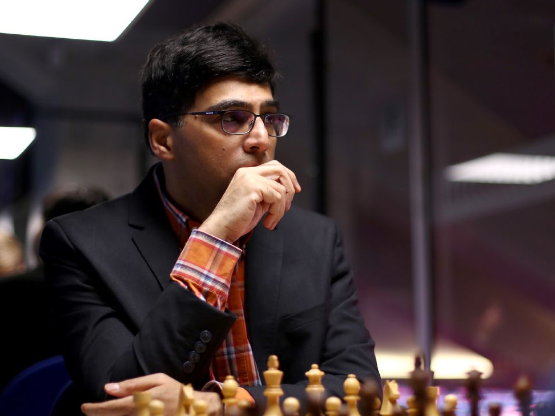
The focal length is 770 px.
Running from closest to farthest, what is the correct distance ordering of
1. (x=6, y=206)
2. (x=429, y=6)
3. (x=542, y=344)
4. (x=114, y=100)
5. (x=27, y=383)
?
(x=27, y=383) < (x=542, y=344) < (x=429, y=6) < (x=114, y=100) < (x=6, y=206)

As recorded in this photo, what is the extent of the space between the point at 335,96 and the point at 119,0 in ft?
11.2

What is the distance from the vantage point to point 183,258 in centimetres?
135

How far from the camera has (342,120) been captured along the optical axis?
6210 millimetres

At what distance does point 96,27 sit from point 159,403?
2.33 metres

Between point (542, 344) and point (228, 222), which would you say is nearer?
point (228, 222)

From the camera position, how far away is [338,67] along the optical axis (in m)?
5.91

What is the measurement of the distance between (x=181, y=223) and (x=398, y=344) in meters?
4.45

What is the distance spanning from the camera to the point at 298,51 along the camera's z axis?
20.9 ft

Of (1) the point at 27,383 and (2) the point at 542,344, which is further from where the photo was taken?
(2) the point at 542,344

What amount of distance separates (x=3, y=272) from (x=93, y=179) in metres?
3.35

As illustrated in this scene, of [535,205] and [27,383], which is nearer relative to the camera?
[27,383]

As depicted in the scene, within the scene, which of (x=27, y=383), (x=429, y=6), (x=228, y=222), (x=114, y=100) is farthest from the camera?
(x=114, y=100)

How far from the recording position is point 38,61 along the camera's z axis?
701 cm

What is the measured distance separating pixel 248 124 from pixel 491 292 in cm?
351

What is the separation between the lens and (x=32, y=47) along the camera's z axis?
670 centimetres

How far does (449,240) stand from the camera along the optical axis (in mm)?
5104

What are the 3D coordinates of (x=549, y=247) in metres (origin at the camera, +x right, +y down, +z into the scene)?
(1.47, 0.22, 4.17)

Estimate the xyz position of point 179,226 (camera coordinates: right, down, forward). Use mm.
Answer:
(-208, 39, 1624)

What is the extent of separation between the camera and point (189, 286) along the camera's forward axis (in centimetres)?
133

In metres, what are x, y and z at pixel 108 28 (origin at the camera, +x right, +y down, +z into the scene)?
(-0.66, -0.70, 2.97)

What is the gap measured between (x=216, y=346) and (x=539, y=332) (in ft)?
10.6

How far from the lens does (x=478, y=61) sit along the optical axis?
4.87 meters
